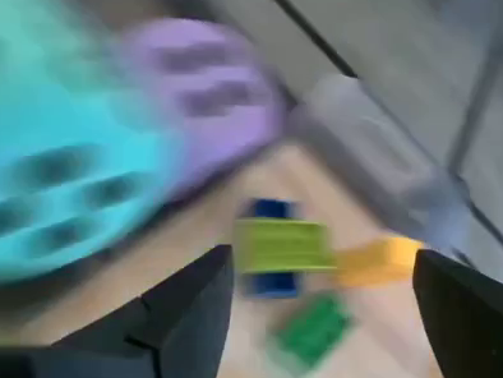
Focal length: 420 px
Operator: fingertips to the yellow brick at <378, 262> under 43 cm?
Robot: Yes
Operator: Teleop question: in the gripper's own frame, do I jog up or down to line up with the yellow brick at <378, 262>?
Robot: Down
